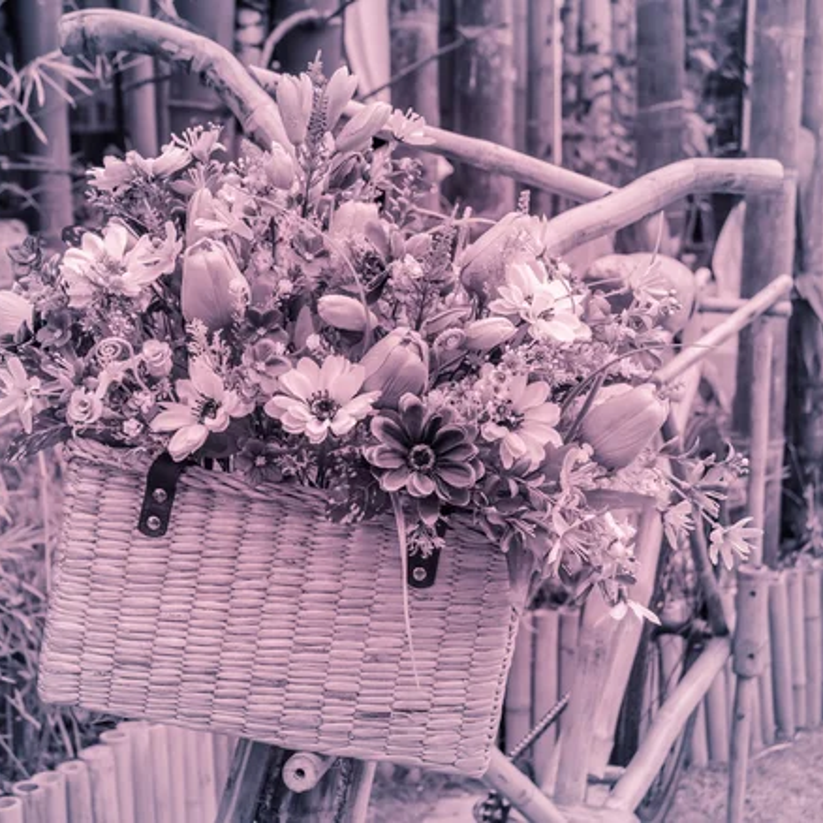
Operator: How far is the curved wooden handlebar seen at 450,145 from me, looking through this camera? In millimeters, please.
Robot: The curved wooden handlebar seen at 450,145 sits about 1442 mm away.
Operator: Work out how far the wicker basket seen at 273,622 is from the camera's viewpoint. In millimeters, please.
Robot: Looks like 1153 mm.
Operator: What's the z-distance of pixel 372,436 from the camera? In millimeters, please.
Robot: About 1098 mm.
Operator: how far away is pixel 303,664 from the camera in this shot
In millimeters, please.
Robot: Roughly 1151 mm.
